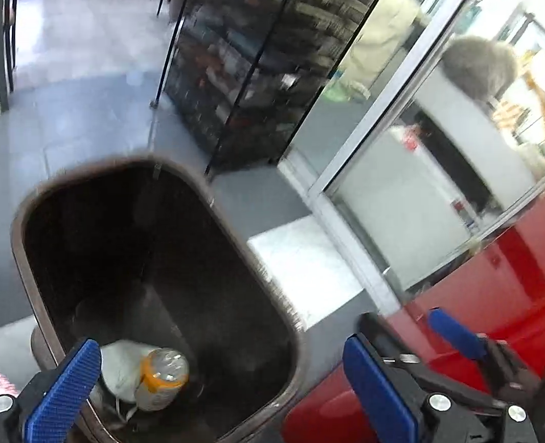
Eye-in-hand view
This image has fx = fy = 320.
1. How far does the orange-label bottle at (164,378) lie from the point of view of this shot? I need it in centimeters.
The depth is 34.1 cm.
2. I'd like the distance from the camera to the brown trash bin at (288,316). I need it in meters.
Approximately 0.288 m.
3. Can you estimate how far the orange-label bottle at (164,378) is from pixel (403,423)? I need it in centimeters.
roughly 35.7 cm
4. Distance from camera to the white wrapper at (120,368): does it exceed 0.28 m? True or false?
True.
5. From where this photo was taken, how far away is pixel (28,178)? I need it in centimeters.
Pixel (28,178) sits about 76.8 cm away.
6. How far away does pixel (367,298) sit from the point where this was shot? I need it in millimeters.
Roughly 1088 mm from the viewpoint.
